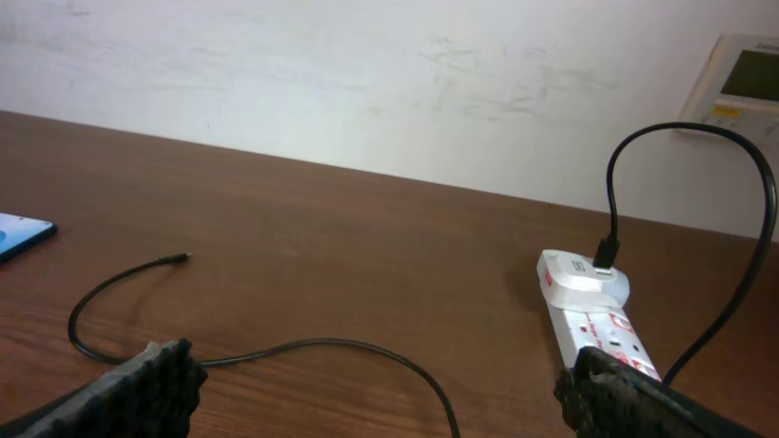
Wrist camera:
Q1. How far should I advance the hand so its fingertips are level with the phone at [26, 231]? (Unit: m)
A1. The axial distance from the jaws to the phone at [26, 231] is 0.26 metres.

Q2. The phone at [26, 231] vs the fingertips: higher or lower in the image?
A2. The phone at [26, 231] is higher in the image.

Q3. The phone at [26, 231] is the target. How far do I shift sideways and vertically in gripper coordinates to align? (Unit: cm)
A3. The in-plane displacement from the gripper axis to the phone at [26, 231] amounts to 35 centimetres left and 10 centimetres down.

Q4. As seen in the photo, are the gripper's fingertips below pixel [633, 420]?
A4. No.

